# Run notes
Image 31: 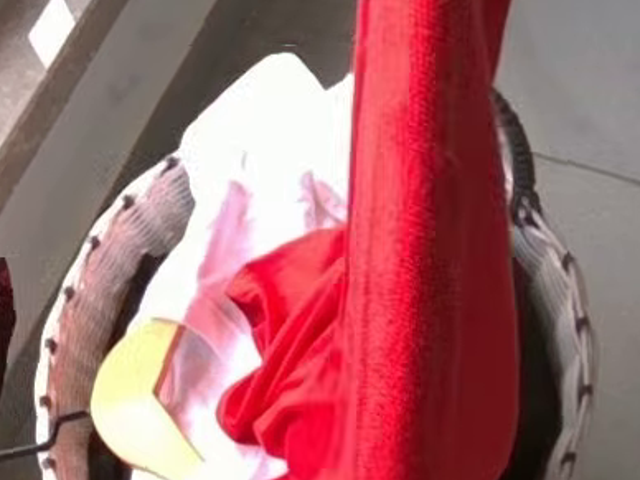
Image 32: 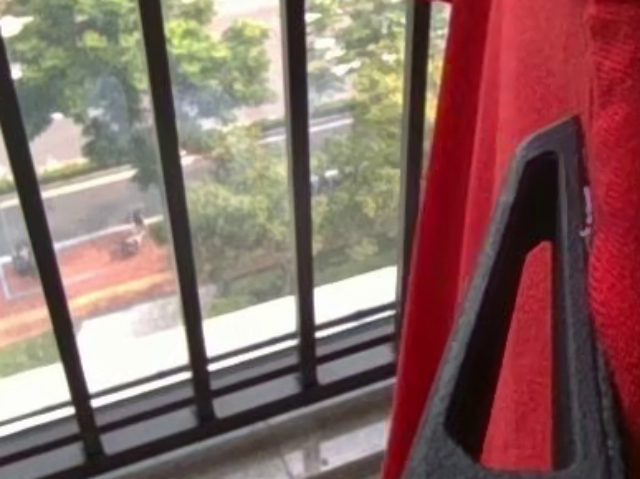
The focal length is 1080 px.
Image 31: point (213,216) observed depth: 746 mm
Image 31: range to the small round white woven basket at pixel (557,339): 686 mm
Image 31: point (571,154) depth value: 1193 mm
